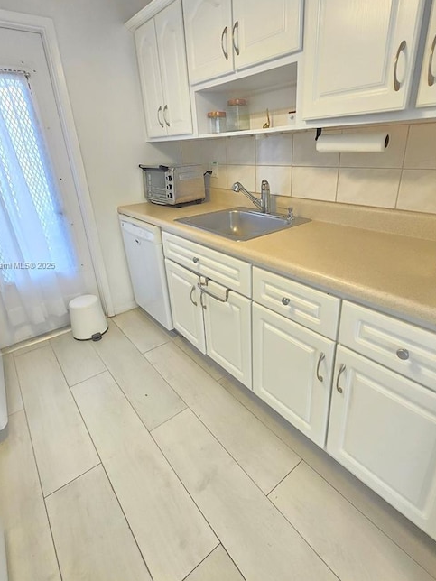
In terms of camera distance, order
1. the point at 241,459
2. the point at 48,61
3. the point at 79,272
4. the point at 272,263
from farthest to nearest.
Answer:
the point at 79,272
the point at 48,61
the point at 241,459
the point at 272,263

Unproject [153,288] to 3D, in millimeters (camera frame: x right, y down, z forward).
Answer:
(-460, -31, 2108)

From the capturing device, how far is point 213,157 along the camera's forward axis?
2.13 meters

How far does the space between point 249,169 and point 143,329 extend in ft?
4.72

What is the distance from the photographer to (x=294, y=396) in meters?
1.28

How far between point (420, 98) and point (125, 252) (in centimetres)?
209

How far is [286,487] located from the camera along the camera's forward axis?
4.20ft

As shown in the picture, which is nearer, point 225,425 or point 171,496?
point 171,496

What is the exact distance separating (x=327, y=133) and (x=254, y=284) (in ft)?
2.35

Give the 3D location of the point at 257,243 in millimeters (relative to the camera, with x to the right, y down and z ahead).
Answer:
(175, -214, 1253)

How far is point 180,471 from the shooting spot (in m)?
1.36

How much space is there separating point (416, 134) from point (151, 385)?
6.02 feet

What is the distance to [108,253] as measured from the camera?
2.34 m

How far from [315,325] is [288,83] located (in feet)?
4.23

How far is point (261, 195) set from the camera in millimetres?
1776

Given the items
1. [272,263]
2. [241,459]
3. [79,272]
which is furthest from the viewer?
[79,272]

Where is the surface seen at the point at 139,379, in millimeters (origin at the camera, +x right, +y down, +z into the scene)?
(-479, 531, 1869)

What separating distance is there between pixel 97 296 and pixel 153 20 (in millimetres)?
1904

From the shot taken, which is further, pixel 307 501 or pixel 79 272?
pixel 79 272

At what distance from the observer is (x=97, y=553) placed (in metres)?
1.13

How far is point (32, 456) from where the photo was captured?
4.85 ft

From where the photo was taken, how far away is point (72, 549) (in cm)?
115

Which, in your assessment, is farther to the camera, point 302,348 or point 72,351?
point 72,351
